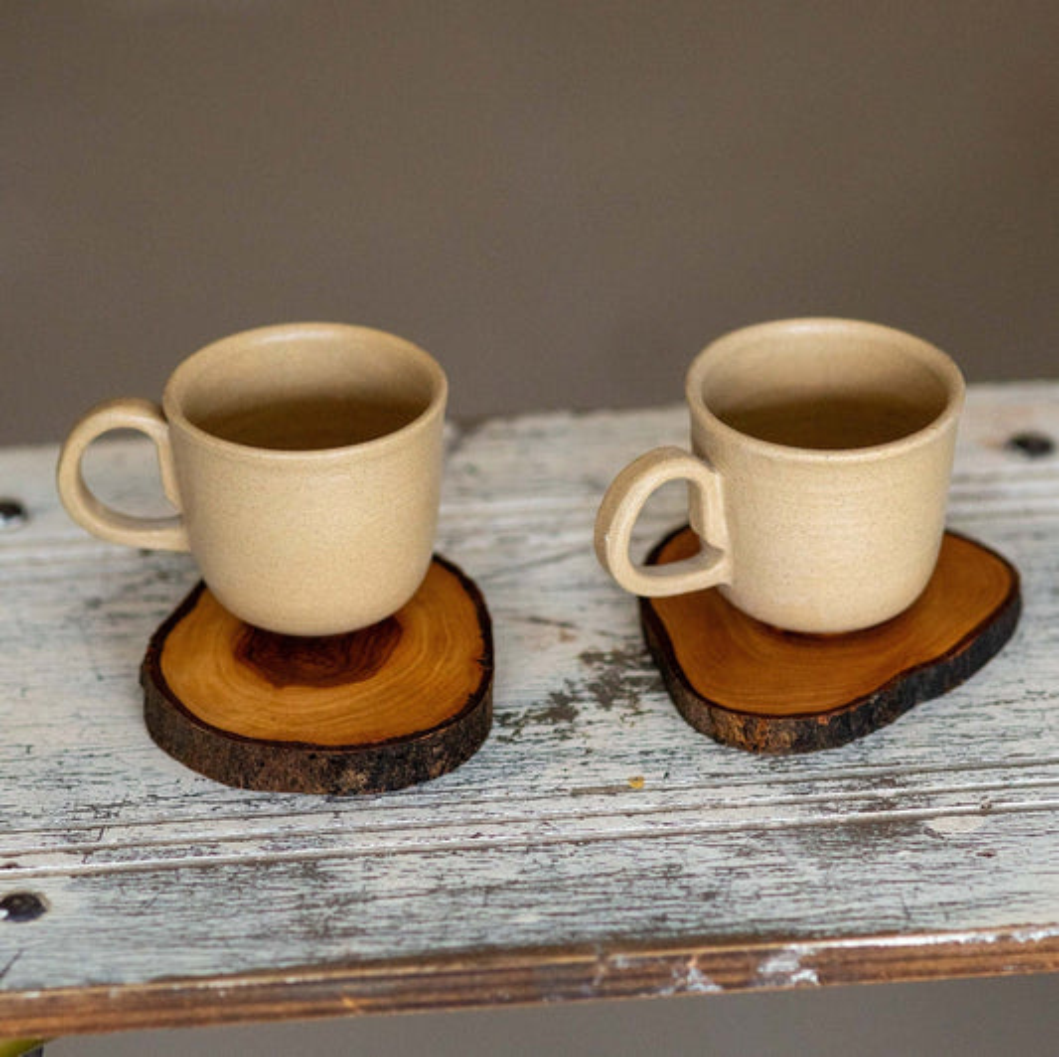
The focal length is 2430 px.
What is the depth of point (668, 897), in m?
0.628
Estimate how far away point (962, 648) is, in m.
0.691
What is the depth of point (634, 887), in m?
0.631
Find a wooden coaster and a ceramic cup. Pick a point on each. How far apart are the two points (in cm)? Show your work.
Wooden coaster: at (827, 668), depth ~ 68.3 cm
Ceramic cup: at (289, 471), depth ~ 64.4 cm
Gap in the image plane ~ 15.7 cm
Depth gap = 68.3 - 64.4 = 3.9 cm
Straight-line distance = sqrt(gap in the image plane**2 + depth gap**2) = sqrt(15.7**2 + 3.9**2) = 16.2 cm
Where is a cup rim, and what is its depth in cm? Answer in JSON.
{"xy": [293, 334], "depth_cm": 69.9}
